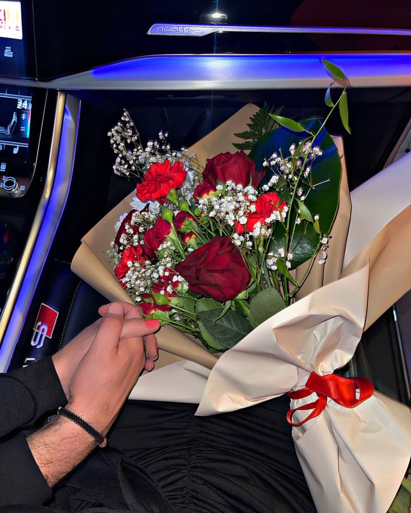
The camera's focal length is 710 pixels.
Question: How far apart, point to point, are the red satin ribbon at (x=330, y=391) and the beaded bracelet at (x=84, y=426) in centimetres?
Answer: 26.8 centimetres

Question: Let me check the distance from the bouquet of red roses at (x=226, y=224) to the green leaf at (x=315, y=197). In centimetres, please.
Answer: 10.8 centimetres

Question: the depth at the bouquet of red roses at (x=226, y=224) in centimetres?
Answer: 75.9 centimetres

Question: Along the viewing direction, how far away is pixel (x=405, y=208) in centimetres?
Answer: 78.0 centimetres

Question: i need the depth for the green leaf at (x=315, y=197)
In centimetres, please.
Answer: 78.6 centimetres

